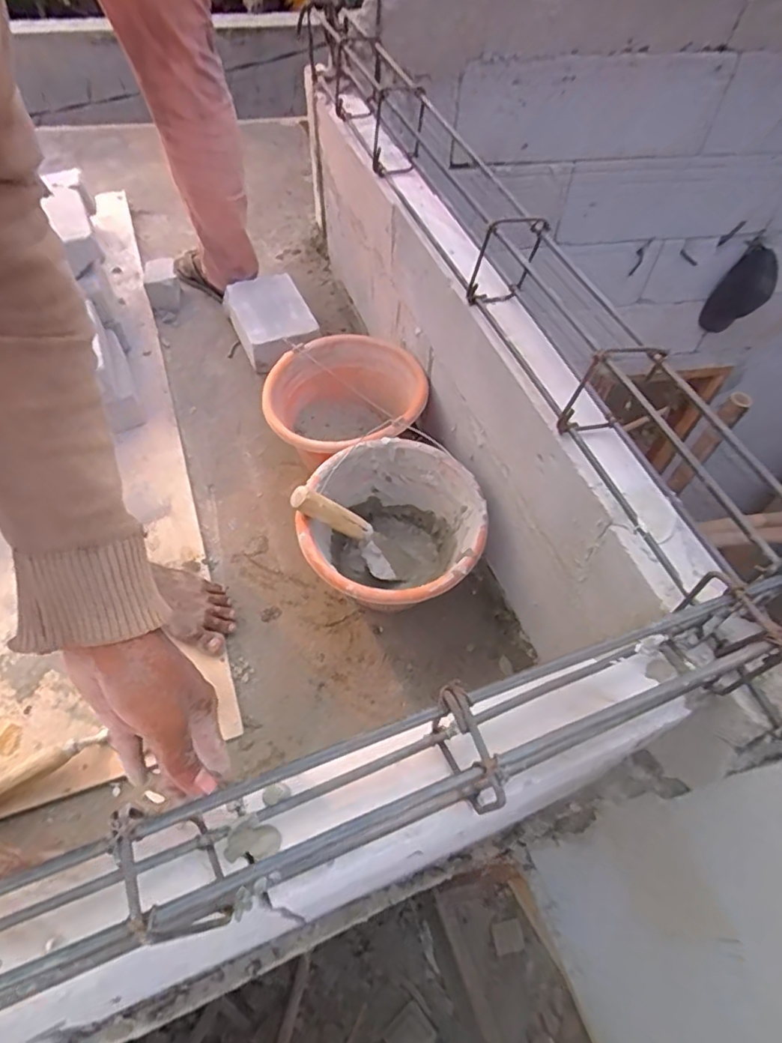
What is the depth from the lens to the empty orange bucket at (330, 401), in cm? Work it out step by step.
Opposite edges: (266, 422), (418, 360)
True size across the line of sight: about 27.6 cm
Apparent size = sqrt((418 - 266)^2 + (422 - 360)^2) = 164 px
Focal length: about 580 px
Depth = focal length * true size / apparent size = 580 * 27.6 / 164 = 97.6 cm
